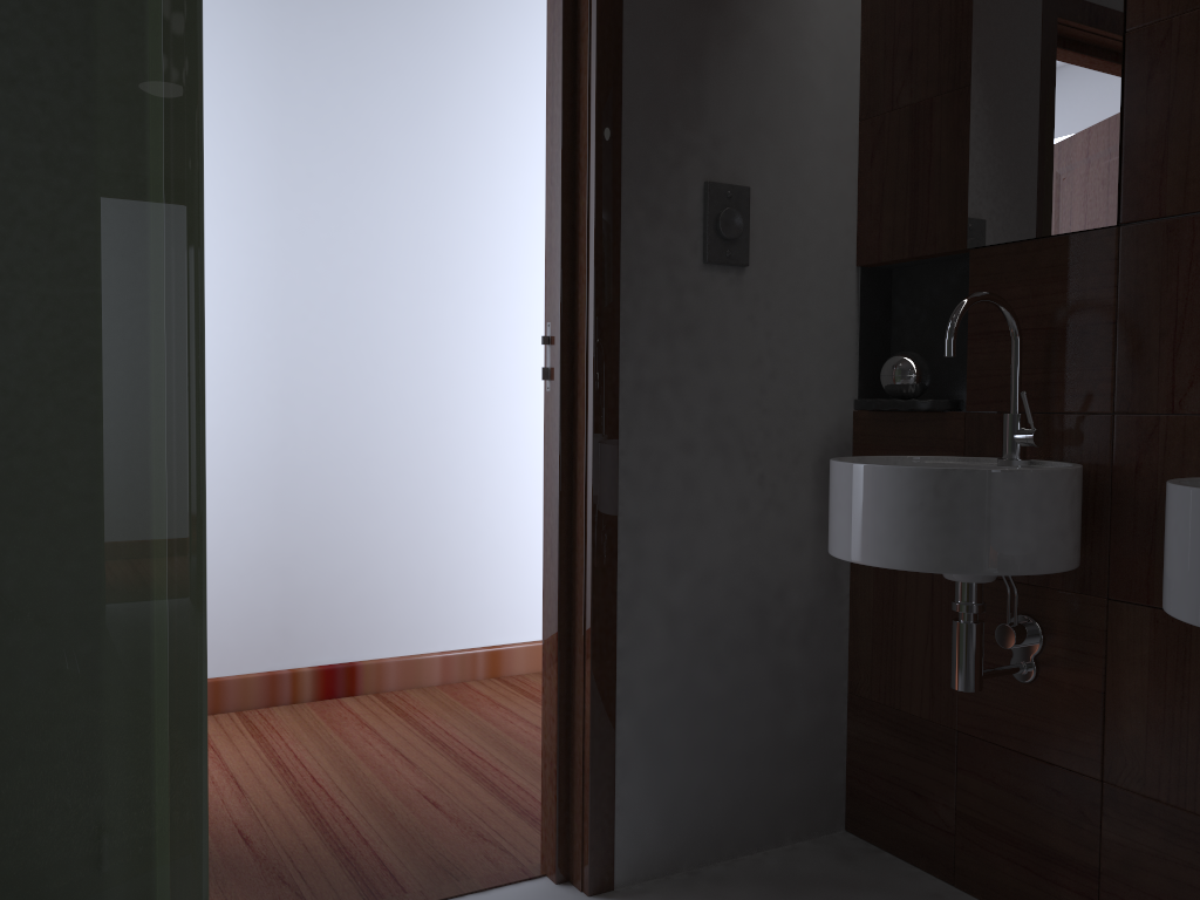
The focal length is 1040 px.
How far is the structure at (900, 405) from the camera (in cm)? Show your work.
Edge pixels: (854, 404), (960, 405)
Physical size: about 22.2 cm
Size in pixels = sqrt((960 - 854)^2 + (405 - 404)^2) = 106 px
Depth = focal length * physical size / size in pixels = 1040 * 22.2 / 106 = 217.8 cm
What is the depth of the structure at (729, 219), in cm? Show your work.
Edge pixels: (726, 183), (725, 265)
Physical size: about 16.7 cm
Size in pixels = sqrt((726 - 725)^2 + (265 - 183)^2) = 82 px
Depth = focal length * physical size / size in pixels = 1040 * 16.7 / 82 = 211.8 cm
